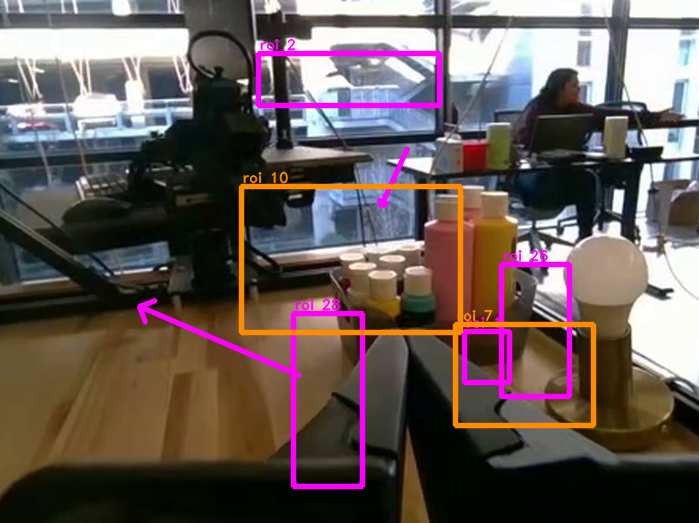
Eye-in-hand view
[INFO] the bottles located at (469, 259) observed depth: 0.51 meters.
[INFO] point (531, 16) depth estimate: 3.61 meters.
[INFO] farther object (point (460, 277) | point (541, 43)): Point (541, 43).
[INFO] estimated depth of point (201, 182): 0.61 meters.
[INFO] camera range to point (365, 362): 0.09 meters.
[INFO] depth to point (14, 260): 3.20 meters.
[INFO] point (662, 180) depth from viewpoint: 3.66 meters.
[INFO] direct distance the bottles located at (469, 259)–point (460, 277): 0.02 meters.
